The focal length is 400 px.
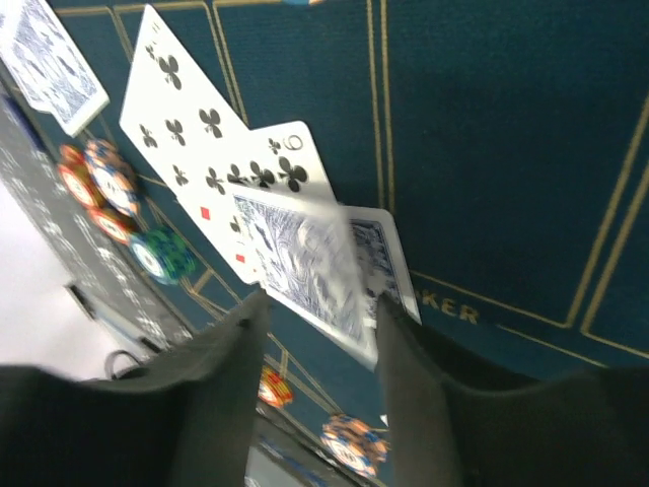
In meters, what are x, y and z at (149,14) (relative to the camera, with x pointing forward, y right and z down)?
(0.150, -0.067, -0.089)

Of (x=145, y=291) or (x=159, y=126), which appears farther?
(x=145, y=291)

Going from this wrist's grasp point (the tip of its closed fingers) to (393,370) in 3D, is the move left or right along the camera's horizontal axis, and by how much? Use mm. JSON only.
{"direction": "right", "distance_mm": 21}

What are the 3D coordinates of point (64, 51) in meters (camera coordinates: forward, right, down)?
(0.206, -0.137, -0.103)

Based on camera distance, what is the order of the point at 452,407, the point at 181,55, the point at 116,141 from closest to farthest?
the point at 452,407 → the point at 181,55 → the point at 116,141

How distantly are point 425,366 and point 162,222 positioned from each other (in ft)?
0.741

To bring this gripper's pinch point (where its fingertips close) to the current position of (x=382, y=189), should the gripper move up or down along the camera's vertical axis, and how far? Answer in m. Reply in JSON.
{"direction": "up", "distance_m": 0.039}

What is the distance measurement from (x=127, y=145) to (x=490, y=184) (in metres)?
0.203

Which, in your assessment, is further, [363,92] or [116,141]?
[116,141]

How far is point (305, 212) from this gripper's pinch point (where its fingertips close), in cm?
3.6

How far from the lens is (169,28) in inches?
5.81

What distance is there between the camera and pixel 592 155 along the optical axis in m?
0.087

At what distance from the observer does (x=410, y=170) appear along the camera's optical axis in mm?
120

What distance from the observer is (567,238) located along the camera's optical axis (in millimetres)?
102

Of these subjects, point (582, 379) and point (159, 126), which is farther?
point (159, 126)

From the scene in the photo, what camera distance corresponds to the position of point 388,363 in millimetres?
119

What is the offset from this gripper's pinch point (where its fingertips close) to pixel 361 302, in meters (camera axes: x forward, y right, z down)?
(0.023, 0.017, 0.004)

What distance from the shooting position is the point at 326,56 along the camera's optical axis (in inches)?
4.50

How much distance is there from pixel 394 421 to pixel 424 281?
0.052 metres

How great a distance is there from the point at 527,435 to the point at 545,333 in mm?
91

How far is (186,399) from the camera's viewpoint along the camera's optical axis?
0.063 meters

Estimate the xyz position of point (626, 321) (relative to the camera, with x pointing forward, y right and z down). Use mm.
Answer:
(105, 81, 20)

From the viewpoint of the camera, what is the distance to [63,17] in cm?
18.9

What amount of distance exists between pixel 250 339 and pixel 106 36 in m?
0.156

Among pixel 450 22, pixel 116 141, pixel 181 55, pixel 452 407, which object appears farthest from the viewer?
pixel 116 141

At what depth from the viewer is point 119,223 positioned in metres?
0.286

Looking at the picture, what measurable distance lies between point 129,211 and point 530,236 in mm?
231
